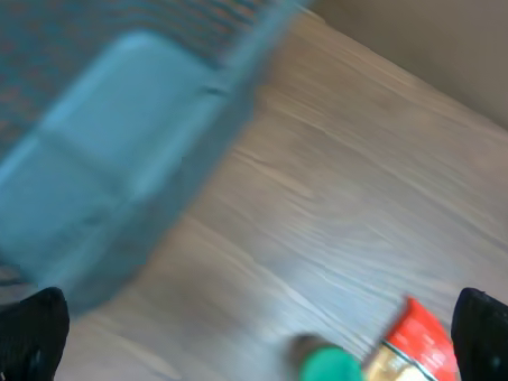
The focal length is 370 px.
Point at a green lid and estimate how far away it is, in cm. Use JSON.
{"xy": [332, 364], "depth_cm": 36.9}
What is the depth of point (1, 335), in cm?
6.9
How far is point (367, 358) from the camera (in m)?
0.446
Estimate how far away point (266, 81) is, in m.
0.553
